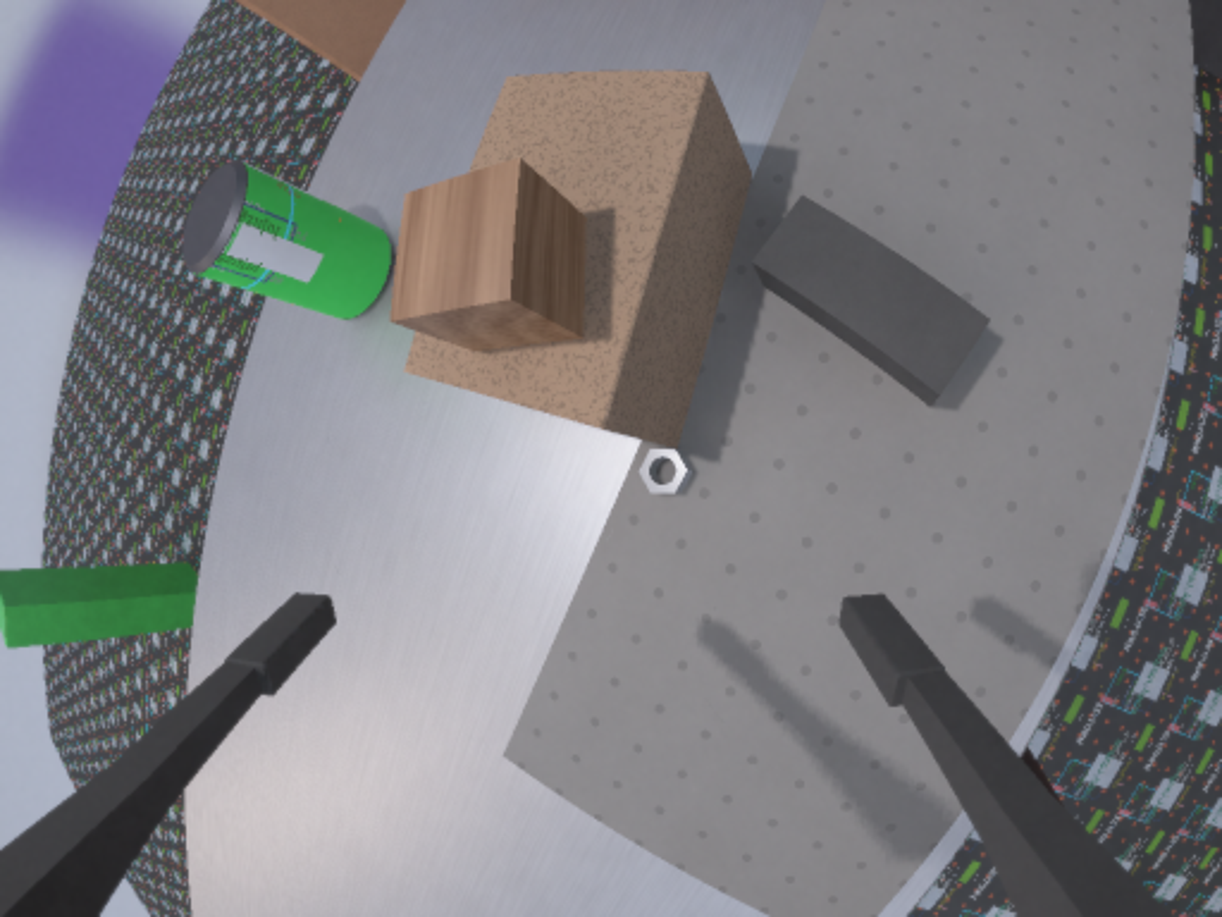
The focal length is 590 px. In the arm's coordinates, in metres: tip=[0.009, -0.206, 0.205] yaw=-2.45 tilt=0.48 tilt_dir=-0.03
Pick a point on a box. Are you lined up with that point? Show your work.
Box: pixel (638, 249)
Going straight down, the gripper lands at: (738, 550)
Gap right in the image: about -0.013 m
Gap up in the image: about 0.105 m
Image right, in the arm's axes = (cos(yaw), sin(yaw)) = (cos(-2.45), sin(-2.45)) = (-0.770, -0.638)
Image up, in the arm's axes = (-sin(yaw), cos(yaw)) = (0.638, -0.770)
Move = gap right * image right + gap up * image up = -0.013 * (-0.770, -0.638) + 0.105 * (0.638, -0.770) = (0.077, -0.073) m
New position = tip + move = (0.009, -0.206) + (0.077, -0.073) = (0.086, -0.279) m
Length of the move = sqrt(0.077^2 + (-0.073)^2) = 0.106 m
Lined up (within 0.02 m)? 0.106 >= 0.02, so no
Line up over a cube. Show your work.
Cube: pixel (490, 261)
Going straight down, the gripper lands at: (738, 550)
Gap right in the image: about -0.040 m
Gap up in the image: about 0.089 m
Image right, in the arm's axes = (cos(yaw), sin(yaw)) = (cos(-2.45), sin(-2.45)) = (-0.770, -0.638)
Image up, in the arm's axes = (-sin(yaw), cos(yaw)) = (0.638, -0.770)
Move = gap right * image right + gap up * image up = -0.040 * (-0.770, -0.638) + 0.089 * (0.638, -0.770) = (0.088, -0.043) m
New position = tip + move = (0.009, -0.206) + (0.088, -0.043) = (0.097, -0.249) m
Length of the move = sqrt(0.088^2 + (-0.043)^2) = 0.098 m
Lined up to begin with (within 0.02 m)? 0.098 >= 0.02, so no
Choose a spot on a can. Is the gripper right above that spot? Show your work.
Can: pixel (285, 244)
Going straight down, the gripper lands at: (738, 550)
Gap right in the image: about -0.211 m
Gap up in the image: about 0.158 m
Image right, in the arm's axes = (cos(yaw), sin(yaw)) = (cos(-2.45), sin(-2.45)) = (-0.770, -0.638)
Image up, in the arm's axes = (-sin(yaw), cos(yaw)) = (0.638, -0.770)
Move = gap right * image right + gap up * image up = -0.211 * (-0.770, -0.638) + 0.158 * (0.638, -0.770) = (0.263, 0.013) m
New position = tip + move = (0.009, -0.206) + (0.263, 0.013) = (0.272, -0.193) m
Length of the move = sqrt(0.263^2 + 0.013^2) = 0.263 m
Lined up (within 0.02 m)? 0.263 >= 0.02, so no
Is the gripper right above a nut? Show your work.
Nut: pixel (652, 466)
Going straight down, the gripper lands at: (738, 550)
Gap right in the image: about -0.036 m
Gap up in the image: about 0.038 m
Image right, in the arm's axes = (cos(yaw), sin(yaw)) = (cos(-2.45), sin(-2.45)) = (-0.770, -0.638)
Image up, in the arm's axes = (-sin(yaw), cos(yaw)) = (0.638, -0.770)
Move = gap right * image right + gap up * image up = -0.036 * (-0.770, -0.638) + 0.038 * (0.638, -0.770) = (0.052, -0.006) m
New position = tip + move = (0.009, -0.206) + (0.052, -0.006) = (0.061, -0.212) m
Length of the move = sqrt(0.052^2 + (-0.006)^2) = 0.052 m
Lined up (within 0.02 m)? 0.052 >= 0.02, so no
